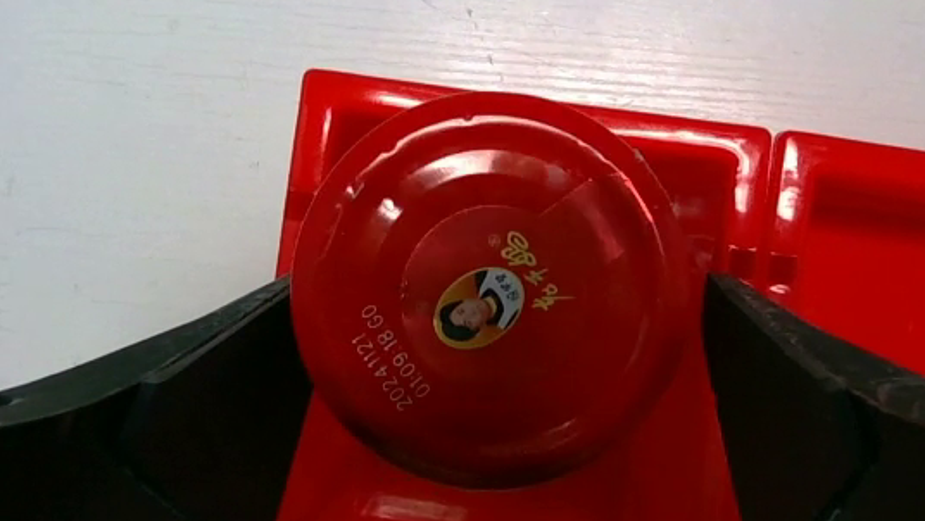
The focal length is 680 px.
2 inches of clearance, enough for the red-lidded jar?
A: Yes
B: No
B
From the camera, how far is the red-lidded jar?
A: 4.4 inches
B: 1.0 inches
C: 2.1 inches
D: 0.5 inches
A
